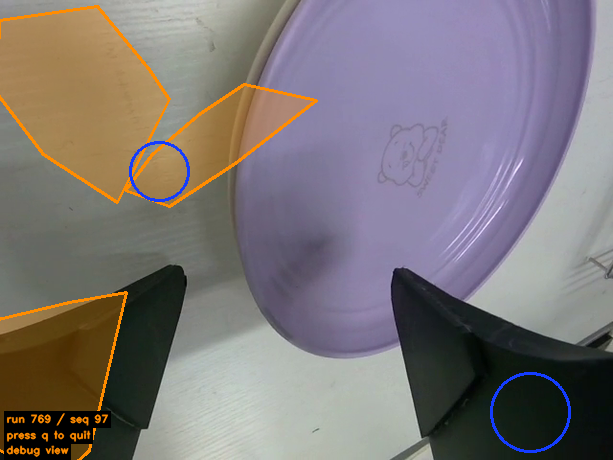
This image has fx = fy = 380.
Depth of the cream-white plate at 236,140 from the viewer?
around 4.9 inches
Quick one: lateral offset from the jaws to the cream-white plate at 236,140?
left by 0.6 inches
